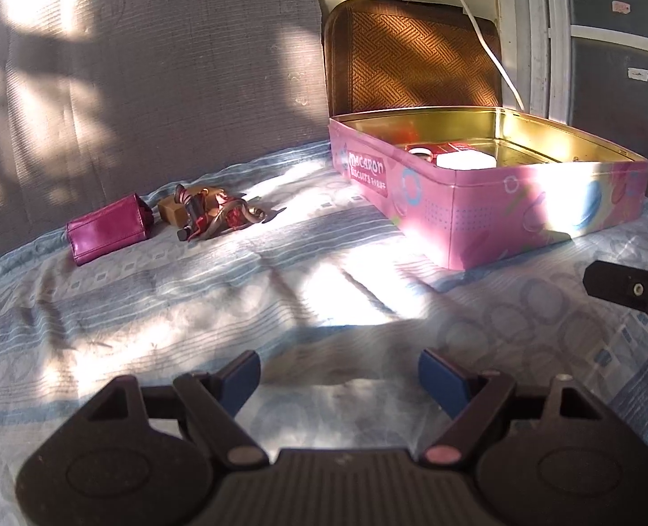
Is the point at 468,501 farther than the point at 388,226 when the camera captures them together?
No

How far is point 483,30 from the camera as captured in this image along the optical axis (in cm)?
44.2

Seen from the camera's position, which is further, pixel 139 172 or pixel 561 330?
pixel 139 172

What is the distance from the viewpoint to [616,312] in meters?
0.150

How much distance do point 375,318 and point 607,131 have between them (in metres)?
0.540

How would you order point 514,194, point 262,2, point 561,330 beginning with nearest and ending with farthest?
point 561,330 → point 514,194 → point 262,2

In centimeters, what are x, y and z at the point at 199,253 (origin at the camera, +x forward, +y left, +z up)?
(27.9, 10.9, 0.9)

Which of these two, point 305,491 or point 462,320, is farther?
point 462,320

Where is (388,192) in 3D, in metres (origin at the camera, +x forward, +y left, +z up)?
(0.276, -0.054, 0.060)

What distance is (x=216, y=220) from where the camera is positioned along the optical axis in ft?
0.923

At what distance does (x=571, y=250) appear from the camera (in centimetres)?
21.3

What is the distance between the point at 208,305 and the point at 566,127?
479 millimetres

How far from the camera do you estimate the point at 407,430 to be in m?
0.122

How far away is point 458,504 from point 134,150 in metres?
0.481

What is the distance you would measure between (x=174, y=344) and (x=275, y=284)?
0.076 meters

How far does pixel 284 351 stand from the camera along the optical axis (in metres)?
0.168

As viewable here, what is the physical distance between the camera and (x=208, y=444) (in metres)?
0.062

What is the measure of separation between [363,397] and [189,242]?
9.21 inches

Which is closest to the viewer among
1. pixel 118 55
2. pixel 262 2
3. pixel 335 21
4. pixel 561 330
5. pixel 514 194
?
pixel 561 330

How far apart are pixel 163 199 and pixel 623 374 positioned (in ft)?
1.504

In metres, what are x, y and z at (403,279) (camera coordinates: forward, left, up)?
(0.209, -0.050, -0.010)

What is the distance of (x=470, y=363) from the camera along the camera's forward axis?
0.478ft

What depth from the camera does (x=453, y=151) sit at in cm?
38.4
